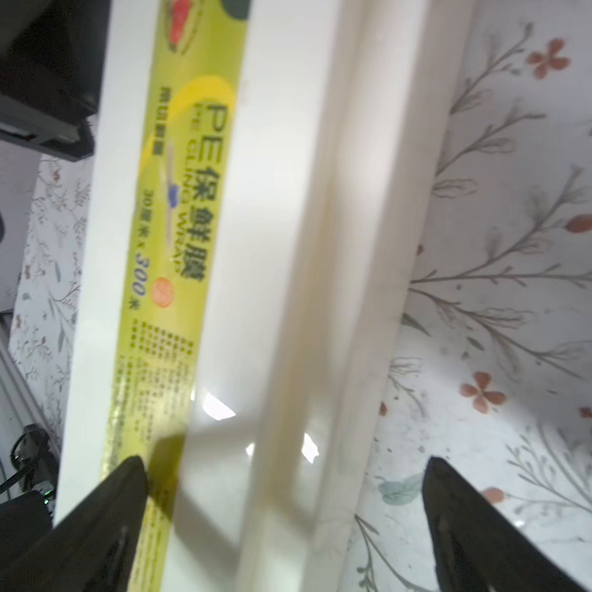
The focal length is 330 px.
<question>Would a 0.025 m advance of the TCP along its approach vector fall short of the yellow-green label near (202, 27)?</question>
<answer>yes</answer>
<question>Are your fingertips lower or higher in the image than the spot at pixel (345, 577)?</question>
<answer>higher</answer>
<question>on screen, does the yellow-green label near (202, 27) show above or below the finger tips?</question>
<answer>above</answer>
